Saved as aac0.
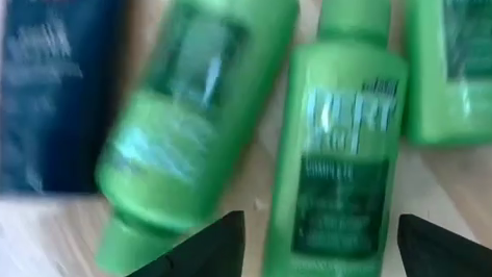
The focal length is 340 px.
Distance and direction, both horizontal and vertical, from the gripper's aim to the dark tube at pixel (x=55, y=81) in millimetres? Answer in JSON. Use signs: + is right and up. {"right_mm": -80, "up_mm": 45}
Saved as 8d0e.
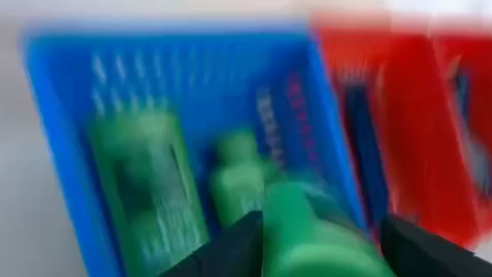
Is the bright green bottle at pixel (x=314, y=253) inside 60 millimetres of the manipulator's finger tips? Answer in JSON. {"answer": true}
